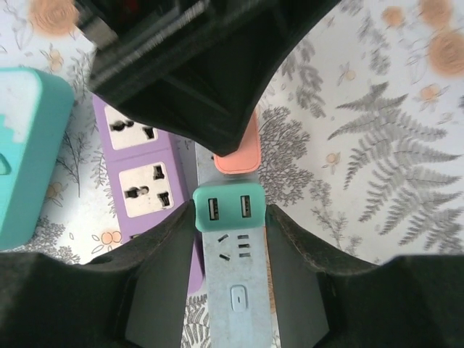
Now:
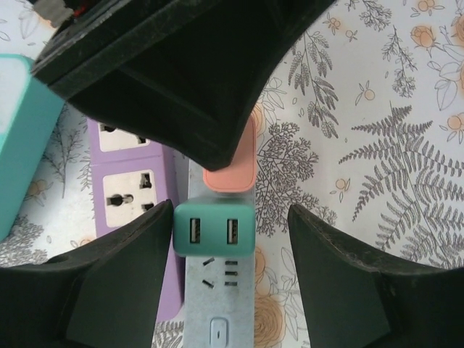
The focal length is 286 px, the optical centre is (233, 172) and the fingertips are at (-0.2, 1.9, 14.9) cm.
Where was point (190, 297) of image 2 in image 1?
[210, 271]
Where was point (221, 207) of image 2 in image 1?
[233, 187]
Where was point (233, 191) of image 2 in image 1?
[242, 172]
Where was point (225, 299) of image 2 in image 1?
[241, 269]
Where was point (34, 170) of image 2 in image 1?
[50, 173]
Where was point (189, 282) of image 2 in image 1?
[208, 257]
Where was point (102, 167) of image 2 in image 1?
[117, 164]
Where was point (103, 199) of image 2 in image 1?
[121, 193]
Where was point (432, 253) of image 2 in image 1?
[415, 210]
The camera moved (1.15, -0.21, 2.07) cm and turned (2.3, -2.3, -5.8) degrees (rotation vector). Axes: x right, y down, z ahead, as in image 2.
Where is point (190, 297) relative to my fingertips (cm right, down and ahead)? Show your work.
Same point in image 1: (210, 271)
Lens distortion: small
Without the rotation = (210, 271) rotated by (-2.3, 2.3, 5.8) degrees = (211, 281)
Parallax in x = 211 − 190 = 21 px
Pixels from centre = 211 − 233 = -22 px
Depth = (focal length × move right − pixels from centre × move ahead) ÷ parallax = (286 × 1.15 − (-22) × 2.07) ÷ 21 = (328.9 − (-45.54)) ÷ 21 = 374.44 ÷ 21 = 17.8 cm
Right of the camera = (x − centre x) × depth ÷ focal length = (190 − 233) × 17.8 ÷ 286 = -2.7 cm
Down from the camera = (y − centre y) × depth ÷ focal length = (297 − 172) × 17.8 ÷ 286 = 7.8 cm
Offset = (right, down, depth) − fingertips = (-2.7, 7.8, 17.8) − (-0.2, 1.9, 14.9) = (-2.5, 5.9, 2.9) cm
Between the fingers? no
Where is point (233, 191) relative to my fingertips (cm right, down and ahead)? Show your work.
Same point in image 1: (242, 172)
Lens distortion: small
Without the rotation = (242, 172) rotated by (-2.3, 2.3, 5.8) degrees = (253, 185)
Parallax in x = 253 − 233 = 20 px
Pixels from centre = 253 − 233 = 20 px
Depth = (focal length × move right − pixels from centre × move ahead) ÷ parallax = (286 × 1.15 − 20 × 2.07) ÷ 20 = (328.9 − 41.4) ÷ 20 = 287.5 ÷ 20 = 14.4 cm
Right of the camera = (x − centre x) × depth ÷ focal length = (233 − 233) × 14.4 ÷ 286 = 0.0 cm
Down from the camera = (y − centre y) × depth ÷ focal length = (191 − 172) × 14.4 ÷ 286 = 1.0 cm
Offset = (right, down, depth) − fingertips = (0.0, 1.0, 14.4) − (-0.2, 1.9, 14.9) = (0.2, -0.9, -0.5) cm
Between the fingers? maybe
